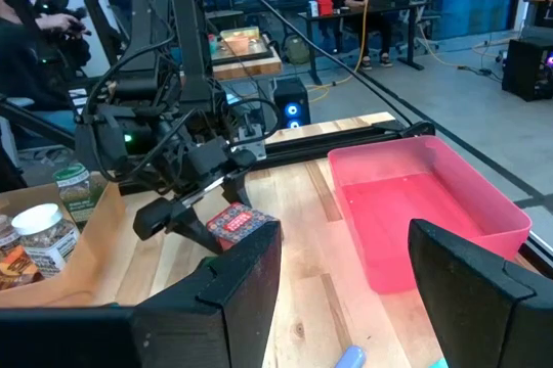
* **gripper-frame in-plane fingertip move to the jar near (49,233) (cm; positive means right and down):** -33, 13
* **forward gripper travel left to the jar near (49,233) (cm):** 25
